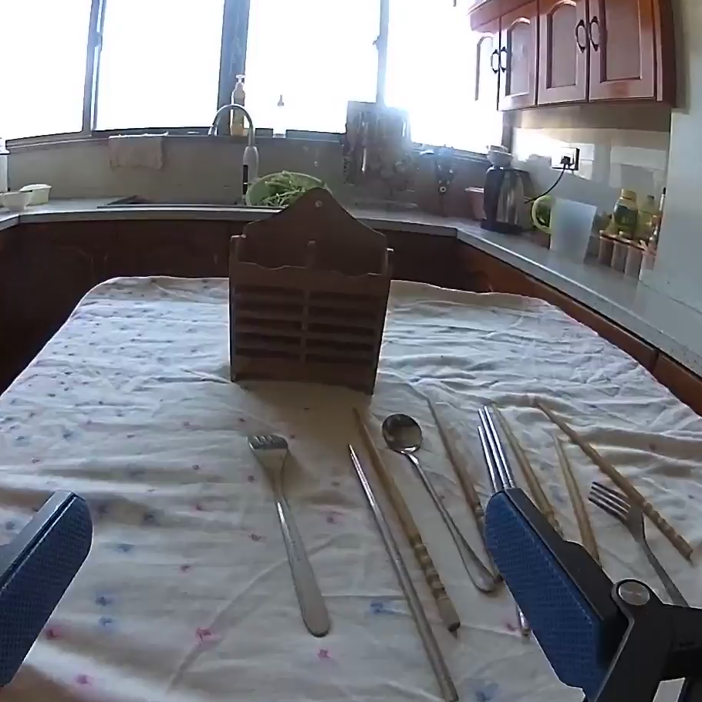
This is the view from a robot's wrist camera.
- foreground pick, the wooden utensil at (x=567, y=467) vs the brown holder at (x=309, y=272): wooden utensil
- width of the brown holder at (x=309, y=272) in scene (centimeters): 14.4
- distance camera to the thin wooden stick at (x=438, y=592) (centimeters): 23.2
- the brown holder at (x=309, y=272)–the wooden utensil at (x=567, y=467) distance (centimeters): 28.2
